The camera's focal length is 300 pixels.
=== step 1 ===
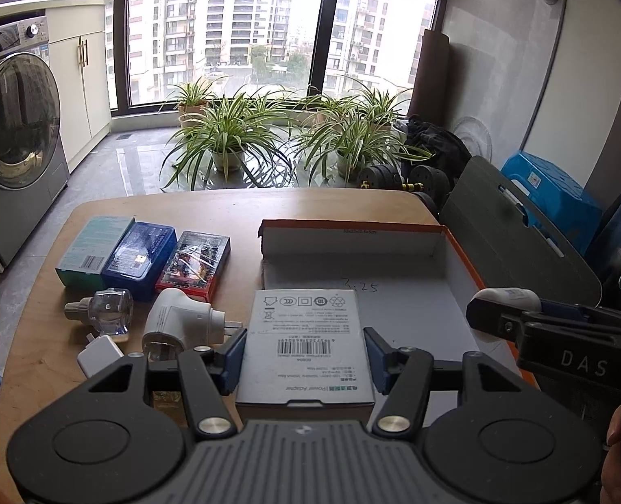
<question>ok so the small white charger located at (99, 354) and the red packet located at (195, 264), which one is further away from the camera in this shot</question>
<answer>The red packet</answer>
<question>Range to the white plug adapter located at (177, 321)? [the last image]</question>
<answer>21.2 cm</answer>
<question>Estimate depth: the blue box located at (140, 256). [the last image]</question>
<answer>27.7 cm</answer>
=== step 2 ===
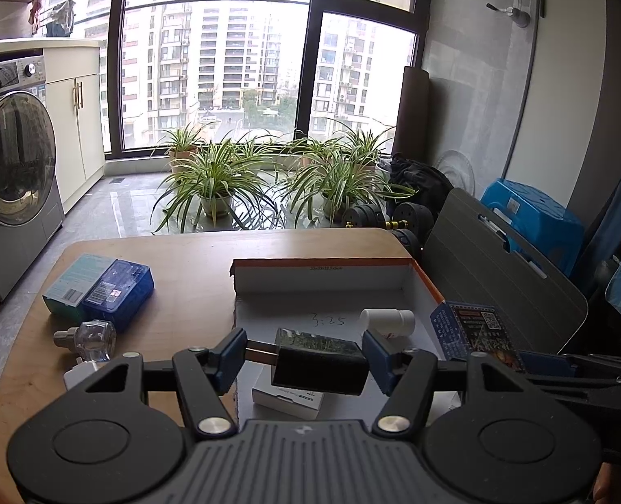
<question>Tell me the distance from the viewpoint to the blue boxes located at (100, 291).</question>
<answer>28.5 cm</answer>
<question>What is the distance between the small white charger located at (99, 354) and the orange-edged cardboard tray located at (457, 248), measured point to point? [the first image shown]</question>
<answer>38.4 cm</answer>
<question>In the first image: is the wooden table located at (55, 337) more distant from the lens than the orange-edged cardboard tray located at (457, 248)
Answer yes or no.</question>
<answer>No</answer>
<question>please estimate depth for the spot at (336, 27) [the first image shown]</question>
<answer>141.0 cm</answer>
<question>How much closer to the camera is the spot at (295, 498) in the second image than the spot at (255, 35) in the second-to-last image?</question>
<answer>135.2 cm</answer>
